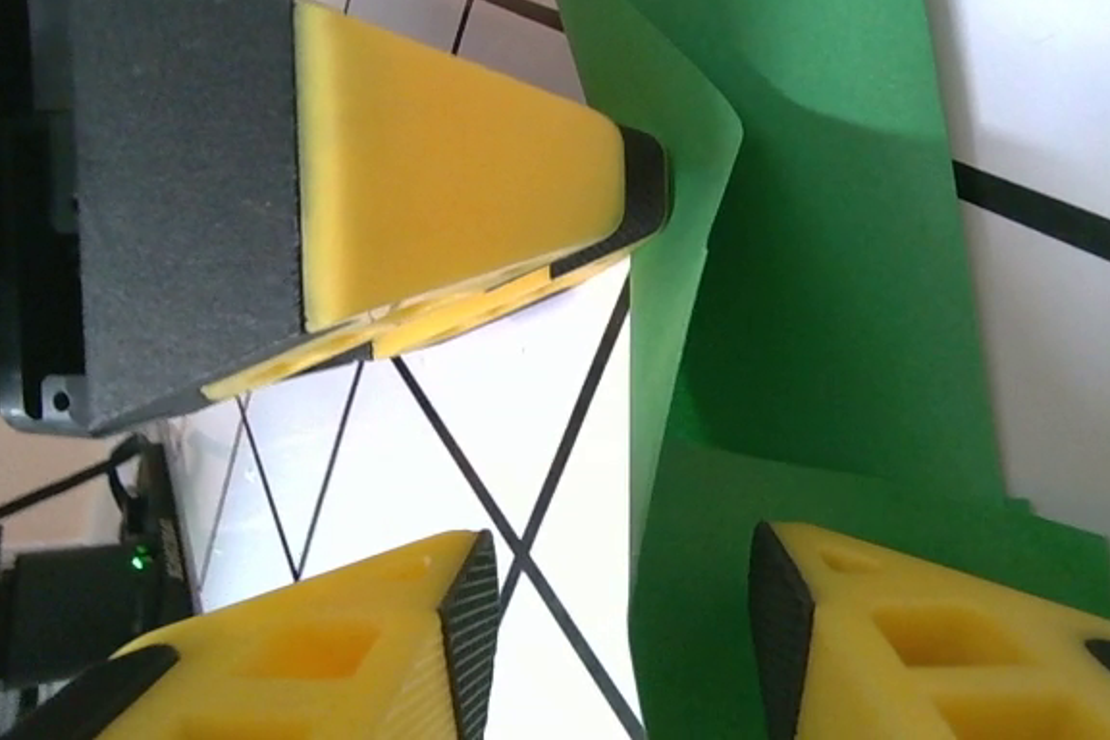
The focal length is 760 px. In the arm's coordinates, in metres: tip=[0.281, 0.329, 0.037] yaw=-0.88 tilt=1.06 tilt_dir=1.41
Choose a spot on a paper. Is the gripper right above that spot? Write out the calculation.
Paper: at (841, 259)
Going straight down, the gripper lands at: (747, 553)
Gap right in the image ≈ 0.018 m
Gap up in the image ≈ 0.039 m
Image right, in the arm's axes = (cos(yaw), sin(yaw)) = (cos(-0.88), sin(-0.88)) = (0.637, -0.771)
Image up, in the arm's axes = (-sin(yaw), cos(yaw)) = (0.771, 0.637)
Move = gap right · image right + gap up · image up = 0.018 · (0.637, -0.771) + 0.039 · (0.771, 0.637) = (0.042, 0.011) m
Goal = tip + move = (0.281, 0.329) + (0.042, 0.011) = (0.323, 0.340) m
Length of the move = √(0.042² + 0.011²) = 0.043 m
Lined up (within 0.02 m)? 0.043 ≥ 0.02, so no
